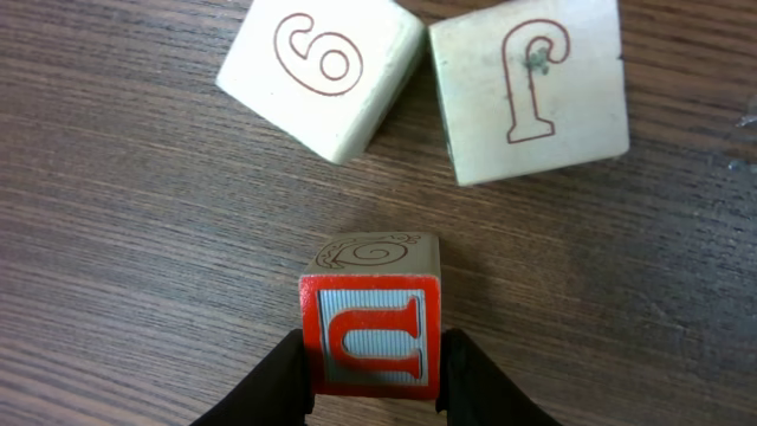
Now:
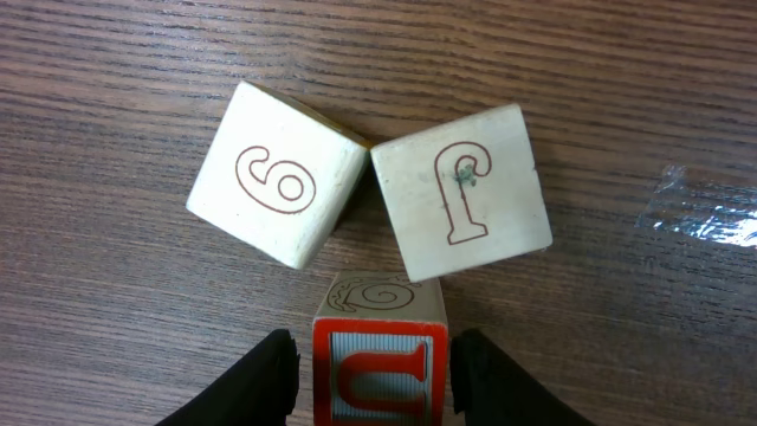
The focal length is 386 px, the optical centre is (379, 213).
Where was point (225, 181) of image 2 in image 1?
[261, 54]
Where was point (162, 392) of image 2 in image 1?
[174, 307]
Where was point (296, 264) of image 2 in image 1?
[334, 156]
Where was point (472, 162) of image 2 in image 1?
[547, 45]
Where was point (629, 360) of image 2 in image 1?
[677, 315]
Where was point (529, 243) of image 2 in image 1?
[600, 148]
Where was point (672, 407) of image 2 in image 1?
[717, 370]
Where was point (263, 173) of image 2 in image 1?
[304, 46]
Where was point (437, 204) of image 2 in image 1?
[499, 93]
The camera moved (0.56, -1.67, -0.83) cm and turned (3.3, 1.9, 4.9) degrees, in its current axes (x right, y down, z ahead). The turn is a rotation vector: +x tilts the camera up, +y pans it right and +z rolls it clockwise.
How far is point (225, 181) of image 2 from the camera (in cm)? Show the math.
In image 1: (261, 54)
Lens distortion: small
With the camera's turn undone = (261, 54) rotated by (-3.3, -1.9, -4.9) degrees = (237, 89)
Shift in y = 89 − 181 = -92 px
Pixels from centre = 89 − 213 = -124 px
Depth = (focal length × move down − pixels from centre × move ahead) / shift = (386 × (-1.67) − (-124) × (-0.83)) / (-92) = (-644.62 − 102.92) / (-92) = -747.54 / (-92) = 8.1 cm
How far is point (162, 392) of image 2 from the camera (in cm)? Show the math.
In image 1: (174, 307)
Lens distortion: small
With the camera's turn undone = (174, 307) rotated by (-3.3, -1.9, -4.9) degrees = (164, 351)
Shift in y = 351 − 392 = -41 px
Pixels from centre = 351 − 213 = 138 px
Depth = (focal length × move down − pixels from centre × move ahead) / shift = (386 × (-1.67) − 138 × (-0.83)) / (-41) = (-644.62 − (-114.54)) / (-41) = -530.08 / (-41) = 12.9 cm
